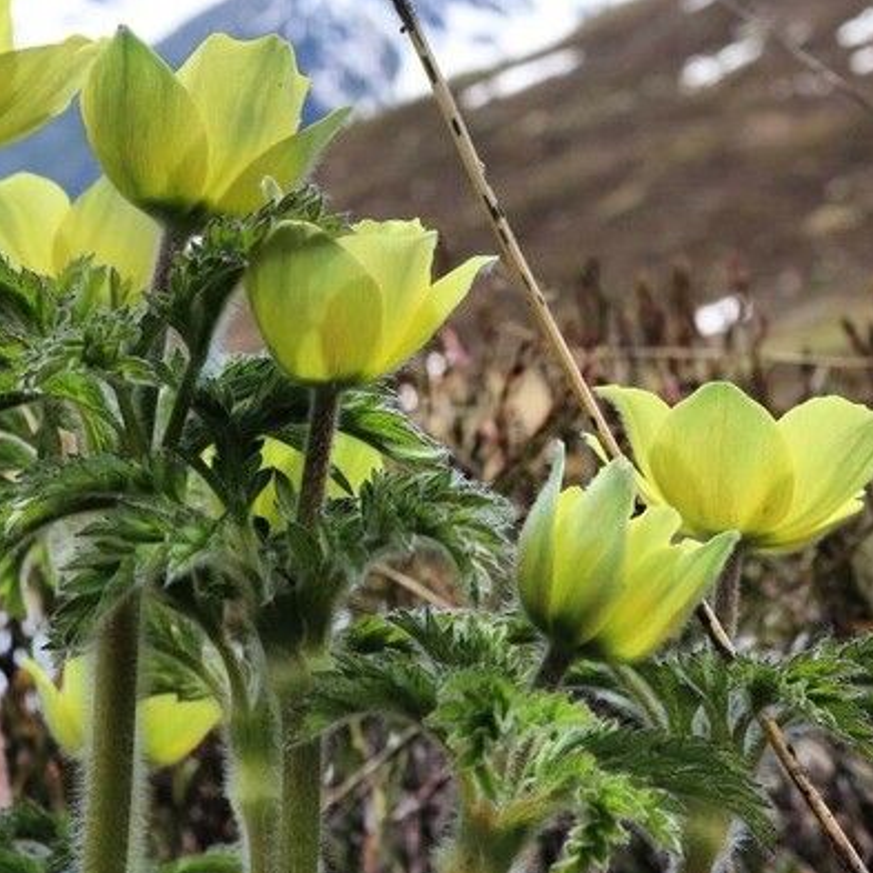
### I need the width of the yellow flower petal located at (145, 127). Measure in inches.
0.7

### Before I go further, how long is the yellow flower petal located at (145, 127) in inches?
1.1

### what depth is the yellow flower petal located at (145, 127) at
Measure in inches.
16.3

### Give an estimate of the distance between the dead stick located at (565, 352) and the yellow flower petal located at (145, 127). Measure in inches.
3.8

